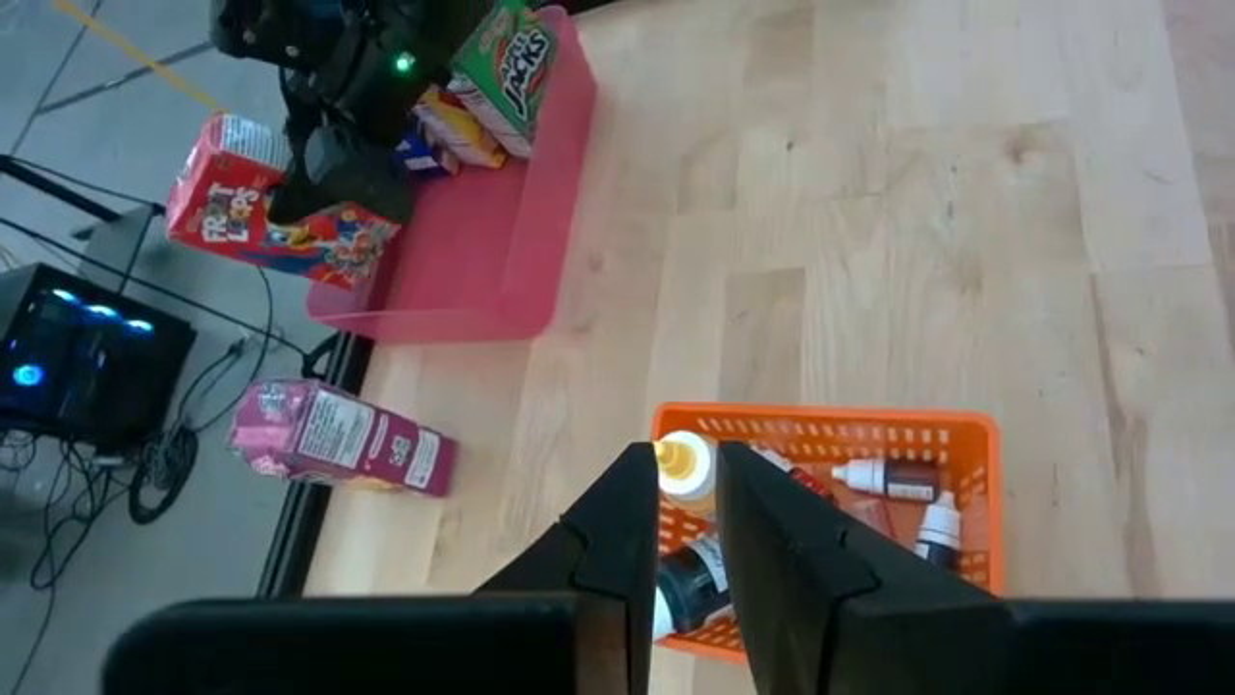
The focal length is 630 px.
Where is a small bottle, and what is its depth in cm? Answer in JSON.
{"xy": [898, 479], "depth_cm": 29.4}
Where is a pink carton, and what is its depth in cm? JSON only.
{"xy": [311, 435], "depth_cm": 33.8}
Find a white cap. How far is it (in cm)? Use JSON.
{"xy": [859, 473], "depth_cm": 30.3}
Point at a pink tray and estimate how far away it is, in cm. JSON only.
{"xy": [469, 273], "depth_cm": 49.9}
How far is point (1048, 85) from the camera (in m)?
0.351
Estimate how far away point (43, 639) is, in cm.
194.4
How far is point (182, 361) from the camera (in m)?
2.211
